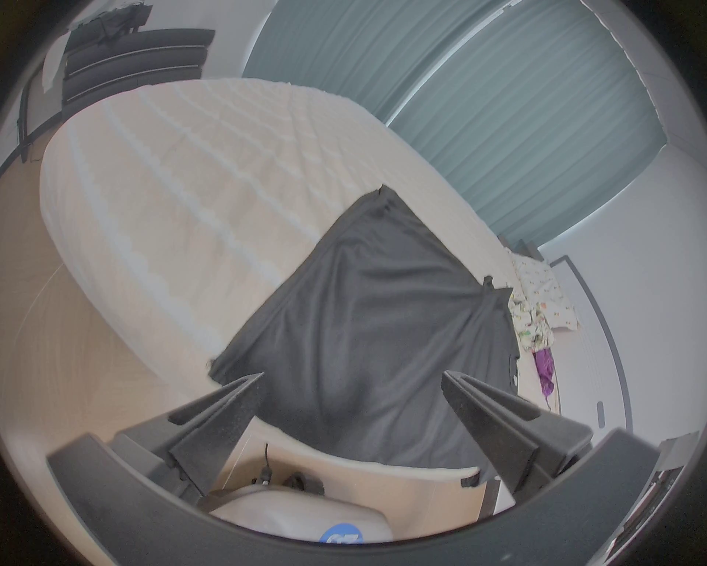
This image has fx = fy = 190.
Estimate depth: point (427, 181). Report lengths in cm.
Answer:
71.3 cm
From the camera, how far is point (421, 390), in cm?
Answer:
18.8 cm
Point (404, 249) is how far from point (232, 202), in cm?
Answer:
24.6 cm
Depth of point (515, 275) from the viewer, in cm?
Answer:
104.1 cm
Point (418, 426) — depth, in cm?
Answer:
16.6 cm
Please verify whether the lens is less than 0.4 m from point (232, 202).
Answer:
yes
